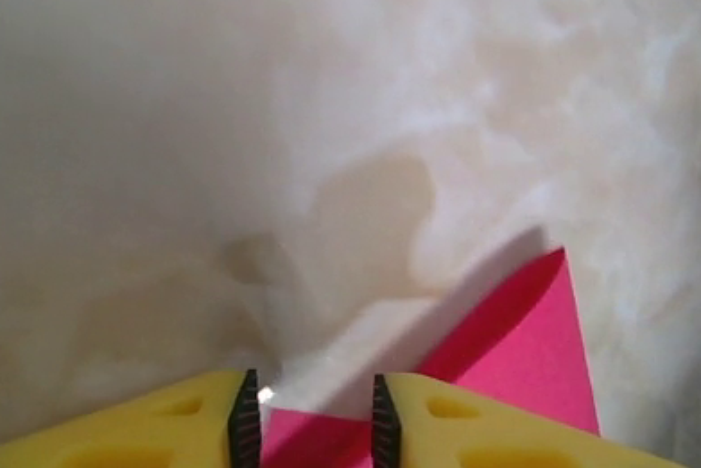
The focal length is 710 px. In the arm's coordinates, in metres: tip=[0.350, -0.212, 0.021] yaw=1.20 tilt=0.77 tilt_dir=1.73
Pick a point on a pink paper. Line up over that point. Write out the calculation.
Pink paper: pixel (513, 352)
Going straight down, the gripper lands at: (281, 386)
Error right in the image: about 0.045 m
Error up in the image: about -0.004 m
Image right, in the arm's axes = (cos(yaw), sin(yaw)) = (cos(1.20), sin(1.20)) = (0.362, 0.932)
Image up, in the arm's axes = (-sin(yaw), cos(yaw)) = (-0.932, 0.362)
Move = error right * image right + error up * image up = 0.045 * (0.362, 0.932) + (-0.004) * (-0.932, 0.362) = (0.020, 0.040) m
New position = tip + move = (0.350, -0.212) + (0.020, 0.040) = (0.370, -0.172) m
Length of the move = sqrt(0.020^2 + 0.040^2) = 0.045 m
Lined up before the move (within 0.02 m)? 0.045 >= 0.02, so no
